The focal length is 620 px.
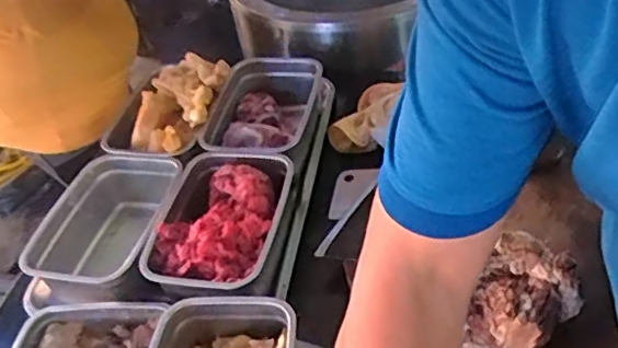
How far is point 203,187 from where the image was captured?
825mm

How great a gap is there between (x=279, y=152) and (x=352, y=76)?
305mm

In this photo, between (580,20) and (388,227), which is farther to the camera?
(388,227)

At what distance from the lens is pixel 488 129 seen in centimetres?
31.1

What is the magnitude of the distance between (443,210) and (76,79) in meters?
0.853

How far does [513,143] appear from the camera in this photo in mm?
313

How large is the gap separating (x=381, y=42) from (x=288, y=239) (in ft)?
1.357

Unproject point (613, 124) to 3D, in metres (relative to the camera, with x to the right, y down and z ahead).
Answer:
(0.129, -0.021, 0.264)

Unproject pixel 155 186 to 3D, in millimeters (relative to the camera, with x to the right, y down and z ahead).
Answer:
(-226, 18, 911)

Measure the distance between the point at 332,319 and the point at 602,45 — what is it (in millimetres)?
569

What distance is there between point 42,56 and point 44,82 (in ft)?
0.150

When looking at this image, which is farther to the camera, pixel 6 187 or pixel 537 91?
pixel 6 187

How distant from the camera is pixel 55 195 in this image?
5.930ft

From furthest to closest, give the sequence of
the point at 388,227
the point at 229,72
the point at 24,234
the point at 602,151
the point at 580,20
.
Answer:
the point at 24,234
the point at 229,72
the point at 388,227
the point at 602,151
the point at 580,20

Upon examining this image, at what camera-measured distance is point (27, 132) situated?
102.8 centimetres

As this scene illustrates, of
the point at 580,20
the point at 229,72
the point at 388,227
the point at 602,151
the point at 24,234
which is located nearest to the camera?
the point at 580,20

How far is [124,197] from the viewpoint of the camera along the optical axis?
882 millimetres

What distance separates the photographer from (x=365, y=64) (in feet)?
3.462

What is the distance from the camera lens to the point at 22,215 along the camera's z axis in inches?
70.46

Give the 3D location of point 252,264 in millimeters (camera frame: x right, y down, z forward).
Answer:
(-64, 102, 703)

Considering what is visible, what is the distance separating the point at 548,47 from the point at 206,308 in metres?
0.485

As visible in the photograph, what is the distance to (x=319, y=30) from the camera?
104.4 cm

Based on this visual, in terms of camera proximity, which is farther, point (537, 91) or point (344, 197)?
point (344, 197)
